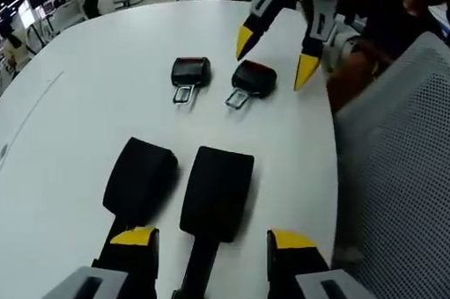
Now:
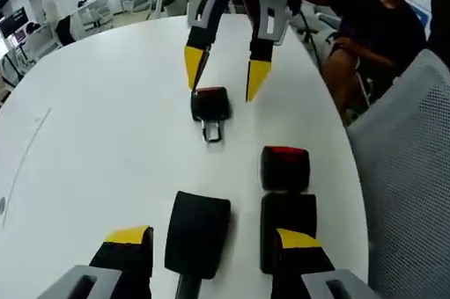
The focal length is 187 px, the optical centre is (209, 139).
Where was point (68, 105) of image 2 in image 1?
[76, 66]
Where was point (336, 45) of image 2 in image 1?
[357, 46]
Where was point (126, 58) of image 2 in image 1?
[135, 30]
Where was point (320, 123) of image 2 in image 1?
[304, 100]
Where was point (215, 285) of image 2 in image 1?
hidden
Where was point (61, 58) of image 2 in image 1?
[81, 28]
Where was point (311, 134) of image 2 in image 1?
[290, 108]
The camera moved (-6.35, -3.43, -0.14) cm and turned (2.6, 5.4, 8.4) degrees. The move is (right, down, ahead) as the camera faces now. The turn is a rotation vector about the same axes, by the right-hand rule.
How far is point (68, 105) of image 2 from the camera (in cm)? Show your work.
Match in image 1: (76, 66)
Lens distortion: too large to triangulate
Depth ≈ 29.4 cm
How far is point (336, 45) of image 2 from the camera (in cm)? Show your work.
Match in image 1: (357, 46)
Lens distortion: too large to triangulate
Depth ≈ 70.9 cm
